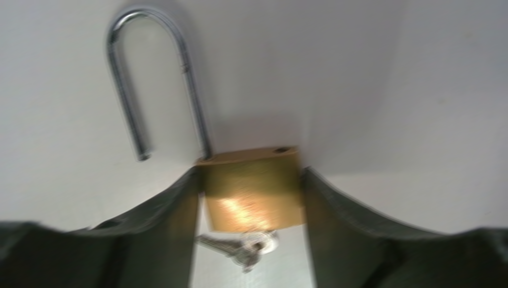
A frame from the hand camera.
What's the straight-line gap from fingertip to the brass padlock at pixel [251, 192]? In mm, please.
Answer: Approximately 11 millimetres.
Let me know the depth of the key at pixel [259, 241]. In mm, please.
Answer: Looks like 168 millimetres.
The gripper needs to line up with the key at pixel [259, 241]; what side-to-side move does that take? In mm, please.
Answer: Looks like 3 millimetres right.
